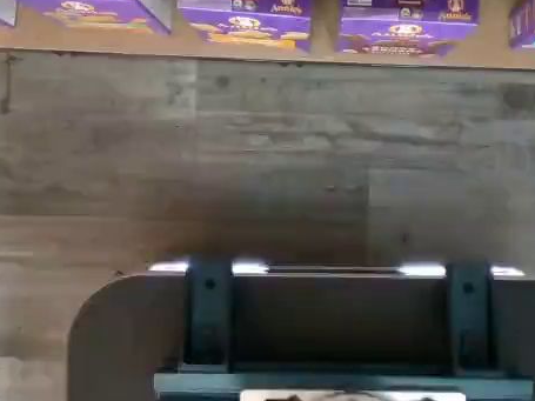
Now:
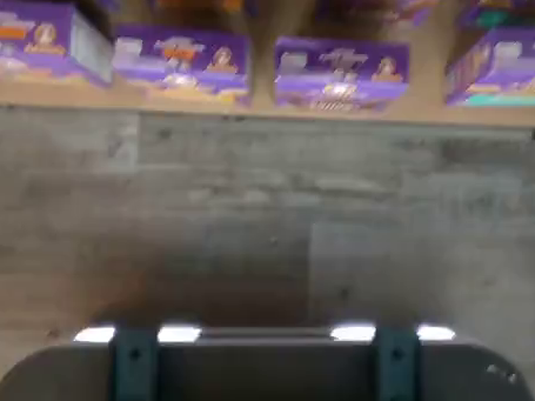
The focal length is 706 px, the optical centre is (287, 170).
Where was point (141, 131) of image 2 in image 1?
[200, 78]
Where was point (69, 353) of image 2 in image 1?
[147, 282]
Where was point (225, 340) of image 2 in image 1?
[296, 274]
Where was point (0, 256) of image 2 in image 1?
[67, 200]
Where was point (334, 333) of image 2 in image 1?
[402, 269]
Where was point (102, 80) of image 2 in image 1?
[164, 25]
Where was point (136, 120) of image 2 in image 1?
[195, 67]
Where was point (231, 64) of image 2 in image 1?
[295, 5]
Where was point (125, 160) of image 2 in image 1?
[185, 107]
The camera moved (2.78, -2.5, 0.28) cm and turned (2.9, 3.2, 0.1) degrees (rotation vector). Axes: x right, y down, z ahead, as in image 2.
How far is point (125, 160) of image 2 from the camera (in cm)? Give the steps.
In image 1: (185, 107)
Lens distortion: small
With the camera's turn undone = (185, 107) rotated by (-2.9, -3.2, -0.1) degrees = (145, 143)
Parallax in x = 145 - 125 = 20 px
Pixels from centre = 145 - 287 = -142 px
Depth = (focal length * move right - pixels from centre * move ahead) / parallax = (706 * 2.78 - (-142) * 0.28) / 20 = (1962.68 - (-39.76)) / 20 = 2002.44 / 20 = 100.1 cm
